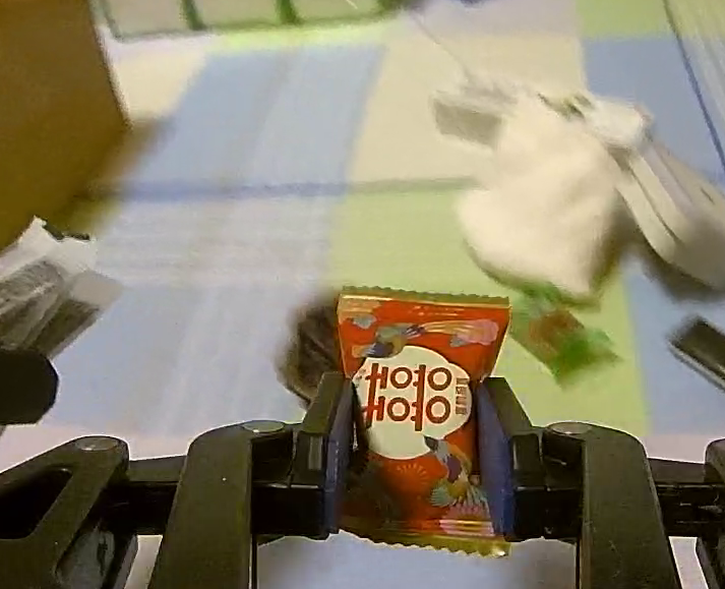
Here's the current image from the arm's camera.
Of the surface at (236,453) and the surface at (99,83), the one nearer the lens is the surface at (236,453).
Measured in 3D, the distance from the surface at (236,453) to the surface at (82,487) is 2.1 cm.
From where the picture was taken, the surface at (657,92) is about 47.1 cm away.
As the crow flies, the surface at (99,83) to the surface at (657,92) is 37.4 cm.
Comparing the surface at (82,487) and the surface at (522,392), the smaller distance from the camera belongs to the surface at (82,487).
